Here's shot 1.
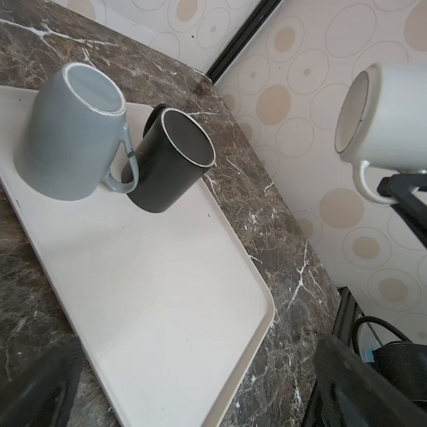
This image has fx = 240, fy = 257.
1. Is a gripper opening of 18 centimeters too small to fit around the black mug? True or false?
false
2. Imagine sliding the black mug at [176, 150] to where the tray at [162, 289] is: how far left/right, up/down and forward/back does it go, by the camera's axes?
left by 1.8 centimeters, down by 14.1 centimeters, forward by 2.3 centimeters
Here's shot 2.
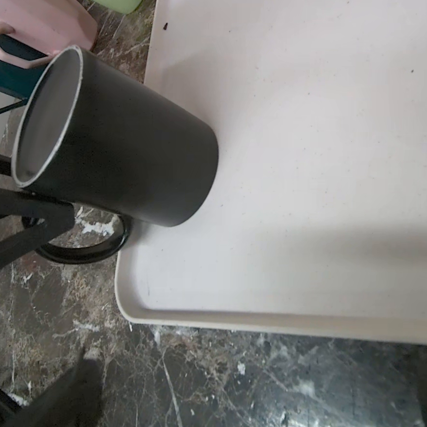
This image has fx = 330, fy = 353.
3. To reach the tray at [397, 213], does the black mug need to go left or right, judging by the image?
right
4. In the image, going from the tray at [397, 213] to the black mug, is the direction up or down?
up
